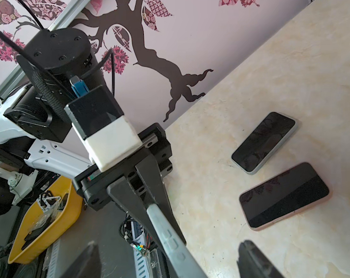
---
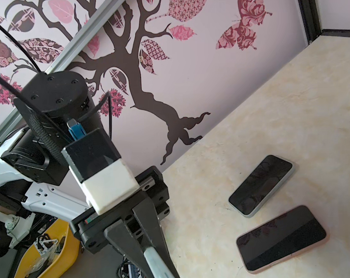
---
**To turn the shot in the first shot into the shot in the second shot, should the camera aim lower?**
no

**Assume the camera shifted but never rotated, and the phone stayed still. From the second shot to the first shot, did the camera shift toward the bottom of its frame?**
yes

